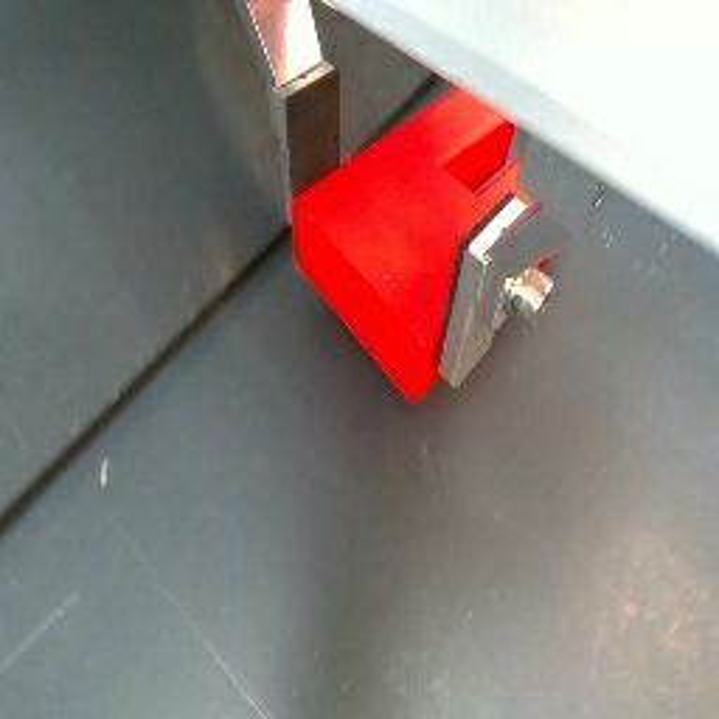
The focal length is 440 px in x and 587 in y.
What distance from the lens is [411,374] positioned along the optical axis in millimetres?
137

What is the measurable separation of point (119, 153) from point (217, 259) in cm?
4.1

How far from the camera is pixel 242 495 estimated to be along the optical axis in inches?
5.62

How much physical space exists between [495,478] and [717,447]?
0.082 meters

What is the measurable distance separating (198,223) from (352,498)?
93 mm

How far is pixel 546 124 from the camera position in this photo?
0.232 ft

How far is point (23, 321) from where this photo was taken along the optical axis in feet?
0.431

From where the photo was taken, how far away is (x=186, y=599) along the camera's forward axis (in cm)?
12.9

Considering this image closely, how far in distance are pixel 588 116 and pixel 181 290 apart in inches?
5.33

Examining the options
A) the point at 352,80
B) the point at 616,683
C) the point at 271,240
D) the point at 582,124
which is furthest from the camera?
the point at 352,80

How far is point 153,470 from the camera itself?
145 millimetres

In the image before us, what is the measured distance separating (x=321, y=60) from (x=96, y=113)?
7.4 cm

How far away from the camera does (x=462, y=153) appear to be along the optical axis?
17.5 centimetres

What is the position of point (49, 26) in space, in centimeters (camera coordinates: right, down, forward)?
(-9.2, -7.7, 13.3)

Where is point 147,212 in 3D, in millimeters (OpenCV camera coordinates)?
(-70, -39, 151)

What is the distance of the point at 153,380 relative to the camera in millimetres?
160

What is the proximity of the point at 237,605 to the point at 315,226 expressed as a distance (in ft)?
0.307

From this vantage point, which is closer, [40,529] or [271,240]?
[40,529]

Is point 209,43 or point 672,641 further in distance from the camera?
point 209,43

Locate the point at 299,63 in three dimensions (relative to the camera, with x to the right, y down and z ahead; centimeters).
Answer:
(-1.7, -7.3, 14.2)

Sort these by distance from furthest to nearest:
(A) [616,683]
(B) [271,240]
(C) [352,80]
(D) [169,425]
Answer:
1. (C) [352,80]
2. (B) [271,240]
3. (D) [169,425]
4. (A) [616,683]

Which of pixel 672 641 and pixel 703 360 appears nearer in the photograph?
pixel 672 641

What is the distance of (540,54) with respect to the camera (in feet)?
0.221
